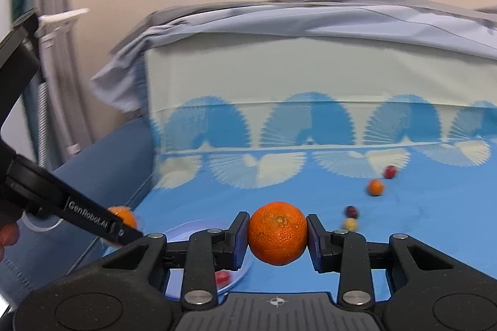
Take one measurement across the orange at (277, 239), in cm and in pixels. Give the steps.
Real size: about 3.2 cm
Opposite edges: (277, 201), (277, 265)
Size in the image = 265 - 201 = 64 px
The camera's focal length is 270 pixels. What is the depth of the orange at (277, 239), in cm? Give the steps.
Depth = focal length * real size / size in the image = 270 * 3.2 / 64 = 13.5 cm
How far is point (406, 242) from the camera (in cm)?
8.5
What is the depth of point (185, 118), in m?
0.756
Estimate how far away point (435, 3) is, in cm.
68.6
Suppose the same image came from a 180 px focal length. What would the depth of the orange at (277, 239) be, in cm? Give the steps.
Depth = focal length * real size / size in the image = 180 * 3.2 / 64 = 9.0 cm
